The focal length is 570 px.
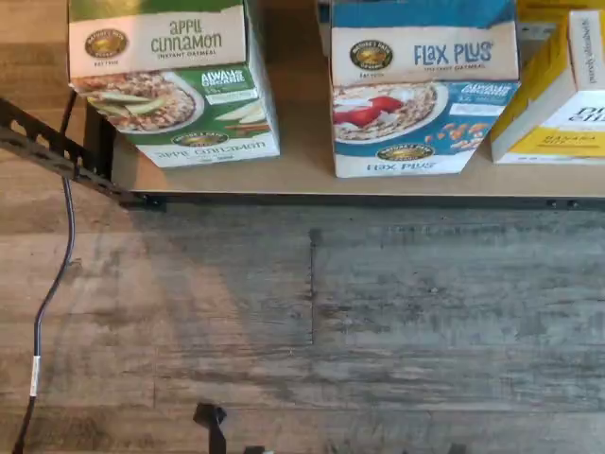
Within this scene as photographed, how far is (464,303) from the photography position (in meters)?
0.63

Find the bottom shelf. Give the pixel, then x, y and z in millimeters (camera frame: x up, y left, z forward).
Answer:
(302, 143), at (96, 8, 583)

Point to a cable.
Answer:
(55,285)

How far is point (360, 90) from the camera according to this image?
38.0 centimetres

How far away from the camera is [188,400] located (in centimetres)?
63.7

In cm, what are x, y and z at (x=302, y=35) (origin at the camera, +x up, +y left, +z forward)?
(21.1, 0.9, 60.0)

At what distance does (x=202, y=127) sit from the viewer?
475mm

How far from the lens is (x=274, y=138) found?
1.752 feet

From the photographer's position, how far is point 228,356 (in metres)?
0.64

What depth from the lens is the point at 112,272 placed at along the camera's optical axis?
66.1 centimetres

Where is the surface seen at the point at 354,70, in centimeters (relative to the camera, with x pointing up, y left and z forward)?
(11.1, -2.9, 38.2)

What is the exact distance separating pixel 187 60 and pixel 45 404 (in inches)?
18.02

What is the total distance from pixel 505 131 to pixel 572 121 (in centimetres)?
9.6

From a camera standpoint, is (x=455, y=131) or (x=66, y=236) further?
(x=66, y=236)

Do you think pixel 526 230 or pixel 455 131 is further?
pixel 526 230

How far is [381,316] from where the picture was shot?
0.63 metres

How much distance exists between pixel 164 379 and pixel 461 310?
34.0 centimetres

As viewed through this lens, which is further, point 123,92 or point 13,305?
point 13,305

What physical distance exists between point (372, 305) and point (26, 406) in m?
0.41
